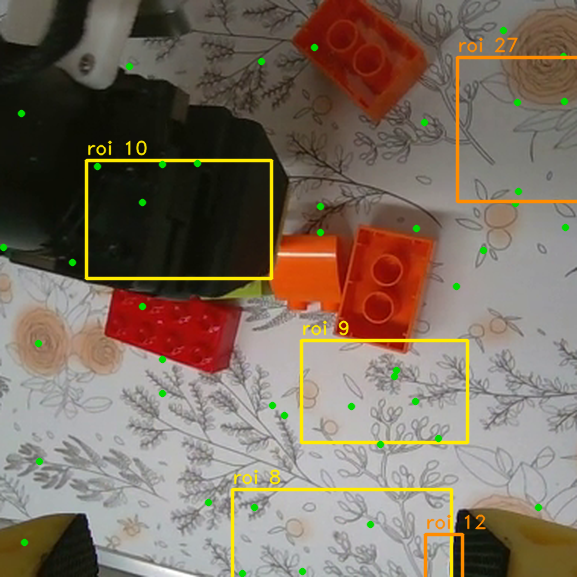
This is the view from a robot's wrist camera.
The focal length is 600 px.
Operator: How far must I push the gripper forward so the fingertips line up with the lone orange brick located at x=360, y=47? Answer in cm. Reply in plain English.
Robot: The lone orange brick located at x=360, y=47 is 19.6 cm ahead.
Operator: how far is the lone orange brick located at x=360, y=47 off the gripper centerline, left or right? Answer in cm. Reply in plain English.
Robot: Just about 3.9 cm right.
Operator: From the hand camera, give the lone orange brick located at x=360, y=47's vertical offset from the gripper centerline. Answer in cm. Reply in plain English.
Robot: You need 6.8 cm up.
